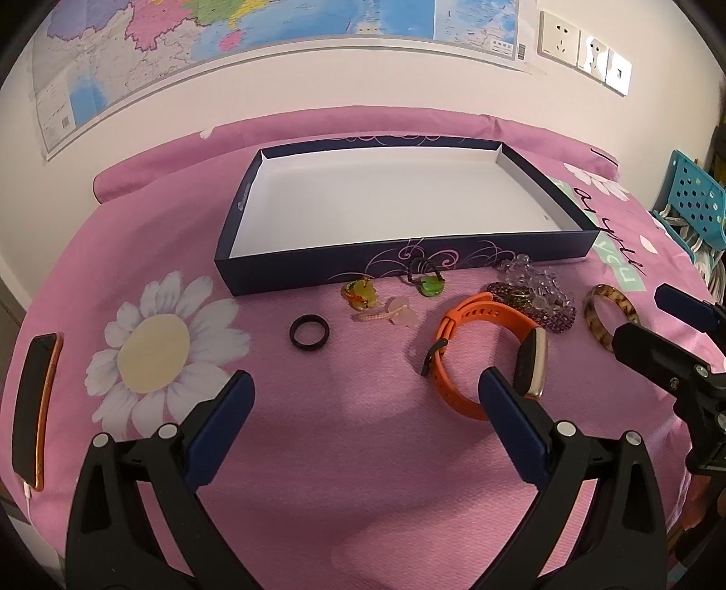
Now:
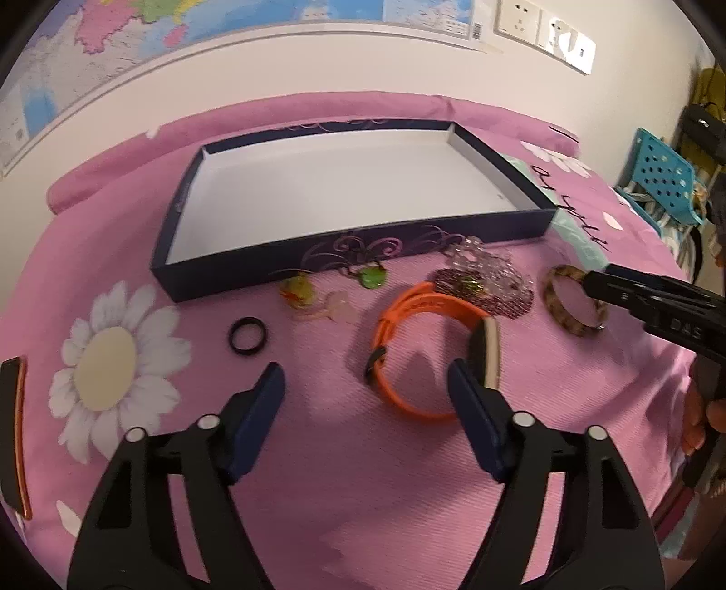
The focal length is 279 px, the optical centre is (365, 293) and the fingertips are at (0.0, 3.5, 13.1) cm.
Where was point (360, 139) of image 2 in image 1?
[414, 154]
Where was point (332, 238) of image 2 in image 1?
[396, 246]
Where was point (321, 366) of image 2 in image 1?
[381, 364]
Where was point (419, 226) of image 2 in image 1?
[475, 241]
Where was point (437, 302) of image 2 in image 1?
[493, 311]
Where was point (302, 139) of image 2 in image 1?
[360, 150]
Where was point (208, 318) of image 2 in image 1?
[269, 312]
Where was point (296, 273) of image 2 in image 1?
[361, 277]
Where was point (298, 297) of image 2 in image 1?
[362, 299]
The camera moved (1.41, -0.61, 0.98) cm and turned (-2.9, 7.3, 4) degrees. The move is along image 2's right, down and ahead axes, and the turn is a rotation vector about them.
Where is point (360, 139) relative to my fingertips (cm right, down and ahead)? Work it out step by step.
Same point in image 1: (414, 154)
Lens distortion: too large to triangulate
Depth ≈ 27.0 cm
Right of the camera ≈ -0.6 cm
Down from the camera ≈ -16.6 cm
Offset = (right, down, depth) - fingertips = (-0.6, -16.6, 27.0) - (0.0, 3.5, 13.1) = (-0.6, -20.1, 13.9) cm
Would the fingertips close on that exact spot? no
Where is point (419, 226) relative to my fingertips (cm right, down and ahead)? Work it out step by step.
Same point in image 1: (475, 241)
Lens distortion: too large to triangulate
Depth ≈ 15.7 cm
Right of the camera = (x - centre x) × depth / focal length = (419 - 365) × 15.7 / 279 = 3.0 cm
Down from the camera = (y - centre y) × depth / focal length = (226 - 293) × 15.7 / 279 = -3.8 cm
Offset = (right, down, depth) - fingertips = (3.0, -3.8, 15.7) - (0.0, 3.5, 13.1) = (3.0, -7.3, 2.6) cm
Would the fingertips close on that exact spot? no
